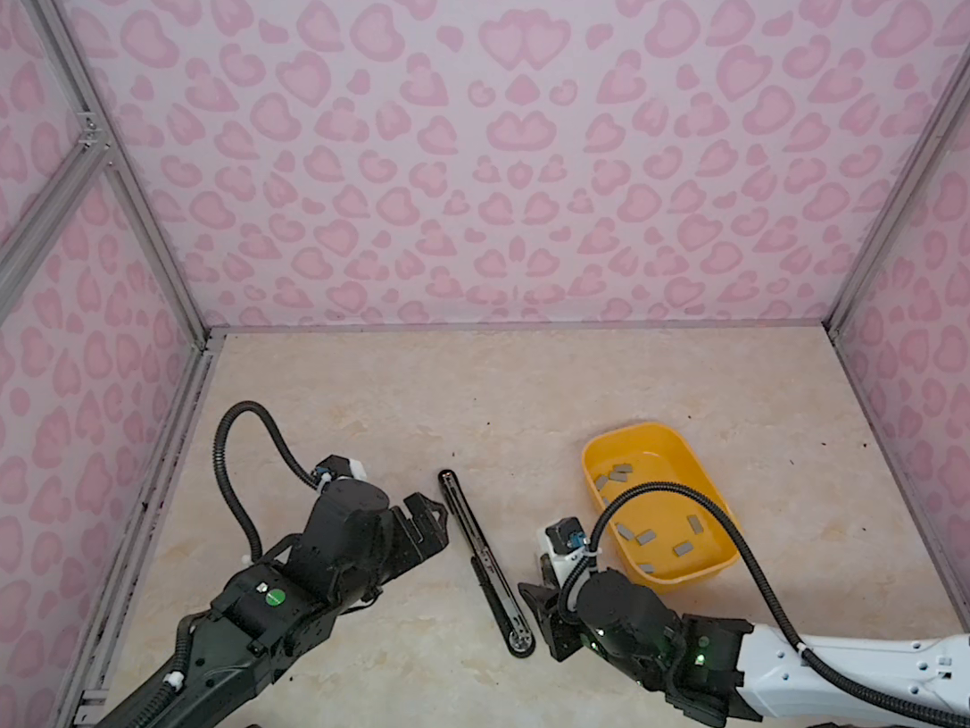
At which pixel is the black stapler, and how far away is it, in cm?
(516, 632), 85.3 cm
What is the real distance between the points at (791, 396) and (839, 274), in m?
0.25
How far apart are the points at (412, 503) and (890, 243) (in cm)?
91.3
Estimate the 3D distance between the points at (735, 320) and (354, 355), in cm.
71.9
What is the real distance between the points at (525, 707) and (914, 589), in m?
0.57
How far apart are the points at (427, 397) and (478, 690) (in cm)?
47.8
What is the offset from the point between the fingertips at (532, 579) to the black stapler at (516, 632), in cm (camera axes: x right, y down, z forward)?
-1.7, 8.1, 4.4
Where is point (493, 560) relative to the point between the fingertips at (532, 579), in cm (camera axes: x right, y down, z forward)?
-4.6, 0.9, 12.0
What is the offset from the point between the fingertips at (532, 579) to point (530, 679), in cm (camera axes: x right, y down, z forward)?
0.0, 13.7, 3.5
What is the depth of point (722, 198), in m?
1.07
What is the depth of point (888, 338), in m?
1.14
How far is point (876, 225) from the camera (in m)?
1.10
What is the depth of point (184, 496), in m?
1.03
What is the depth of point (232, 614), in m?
0.53
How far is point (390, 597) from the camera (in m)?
0.92
